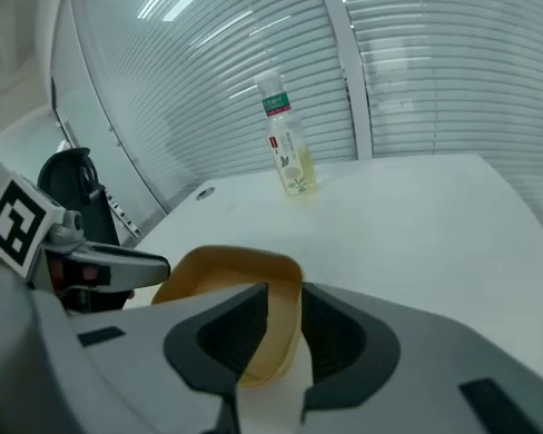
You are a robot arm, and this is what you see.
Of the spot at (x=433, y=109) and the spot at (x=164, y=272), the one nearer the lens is the spot at (x=164, y=272).
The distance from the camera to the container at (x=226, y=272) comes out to 0.211 m.
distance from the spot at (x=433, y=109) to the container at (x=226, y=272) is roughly 0.456 m
